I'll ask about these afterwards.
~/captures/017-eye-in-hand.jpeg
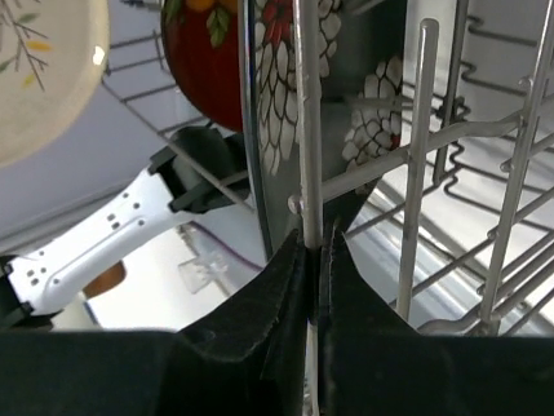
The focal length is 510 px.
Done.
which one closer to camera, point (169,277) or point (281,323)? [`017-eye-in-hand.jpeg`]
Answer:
Comparing point (169,277) with point (281,323), the nearer to the camera is point (281,323).
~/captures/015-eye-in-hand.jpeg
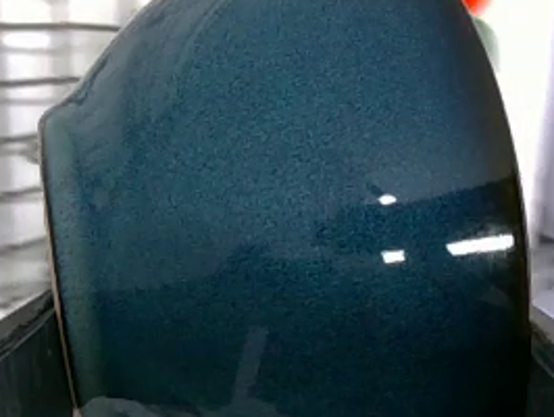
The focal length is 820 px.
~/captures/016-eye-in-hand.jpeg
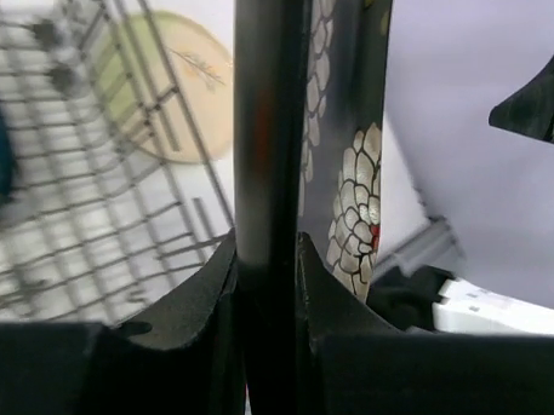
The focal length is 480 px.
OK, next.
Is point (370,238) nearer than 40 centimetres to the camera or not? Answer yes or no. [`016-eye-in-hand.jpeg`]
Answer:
Yes
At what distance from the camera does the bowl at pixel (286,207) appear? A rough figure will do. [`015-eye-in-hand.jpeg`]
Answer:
The distance from the camera to the bowl at pixel (286,207) is 11 centimetres.
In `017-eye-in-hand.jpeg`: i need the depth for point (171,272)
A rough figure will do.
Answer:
Seen from the camera, point (171,272) lies at a depth of 117 centimetres.
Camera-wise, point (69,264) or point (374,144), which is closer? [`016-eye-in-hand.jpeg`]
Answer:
Comparing how far point (69,264) and point (374,144) are from the camera, the nearer is point (374,144).
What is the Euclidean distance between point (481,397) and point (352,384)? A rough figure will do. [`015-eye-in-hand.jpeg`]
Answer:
The estimated distance from point (352,384) to point (481,397) is 2 centimetres.
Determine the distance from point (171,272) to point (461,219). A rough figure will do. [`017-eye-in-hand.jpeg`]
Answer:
Straight-line distance, point (171,272) to point (461,219): 86 centimetres.
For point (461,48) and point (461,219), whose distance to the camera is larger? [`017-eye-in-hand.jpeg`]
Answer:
Of the two, point (461,48) and point (461,219), the farther is point (461,219).
